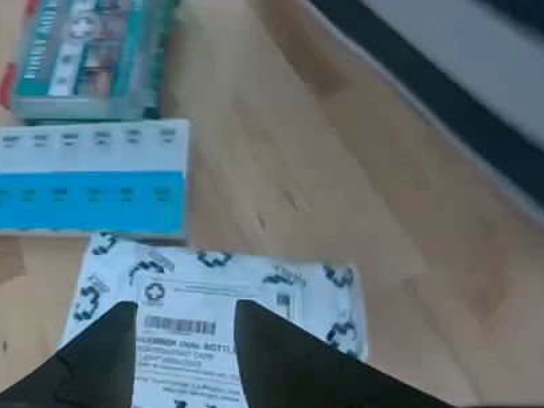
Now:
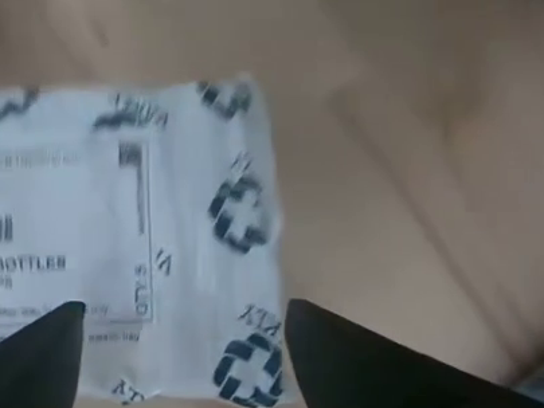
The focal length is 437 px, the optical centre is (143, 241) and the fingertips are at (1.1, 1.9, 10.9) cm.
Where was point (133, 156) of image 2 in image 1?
[285, 300]
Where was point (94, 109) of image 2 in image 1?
[264, 270]
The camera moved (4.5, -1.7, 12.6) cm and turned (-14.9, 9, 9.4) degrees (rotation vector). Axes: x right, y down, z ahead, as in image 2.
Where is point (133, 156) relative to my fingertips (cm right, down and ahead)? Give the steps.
Match in image 1: (285, 300)
Lens distortion: small
Without the rotation = (285, 300) rotated by (14.9, -9, -9.4) degrees = (211, 168)
Shift in x = 211 - 133 = 78 px
Pixels from centre = 211 - 143 = 68 px
Depth = (focal length × move right - pixels from centre × move ahead) / shift = (437 × 4.5 - 68 × 12.6) / 78 = (1966.5 - 856.8) / 78 = 1109.7 / 78 = 14.2 cm
Right of the camera = (x - centre x) × depth / focal length = (133 - 143) × 14.2 / 437 = -0.3 cm
Down from the camera = (y - centre y) × depth / focal length = (156 - 241) × 14.2 / 437 = -2.8 cm
From the fingertips = (right, down, depth) - fingertips = (-0.3, -2.8, 14.2) - (1.1, 1.9, 10.9) = (-1.4, -4.7, 3.3) cm
Would the fingertips close on that exact spot? no
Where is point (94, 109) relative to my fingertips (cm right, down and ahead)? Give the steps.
Match in image 1: (264, 270)
Lens distortion: small
Without the rotation = (264, 270) rotated by (14.9, -9, -9.4) degrees = (188, 142)
Shift in x = 188 - 94 = 94 px
Pixels from centre = 188 - 143 = 45 px
Depth = (focal length × move right - pixels from centre × move ahead) / shift = (437 × 4.5 - 45 × 12.6) / 94 = (1966.5 - 567) / 94 = 1399.5 / 94 = 14.9 cm
Right of the camera = (x - centre x) × depth / focal length = (94 - 143) × 14.9 / 437 = -1.7 cm
Down from the camera = (y - centre y) × depth / focal length = (109 - 241) × 14.9 / 437 = -4.5 cm
From the fingertips = (right, down, depth) - fingertips = (-1.7, -4.5, 14.9) - (1.1, 1.9, 10.9) = (-2.8, -6.4, 4.0) cm
Would the fingertips close on that exact spot? no
